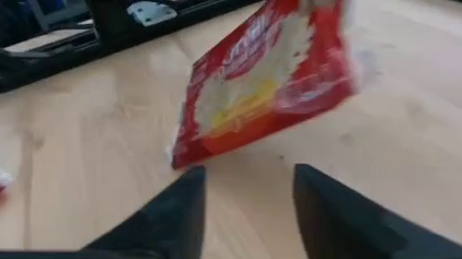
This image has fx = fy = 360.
- Say the move that gets the fingers lined up with the dangling packet seen at (269,83).
- right 0.8 in, up 0.2 in
- how far forward must the claw go to be level with the dangling packet seen at (269,83)
a: 3.6 in b: 2.4 in
- a
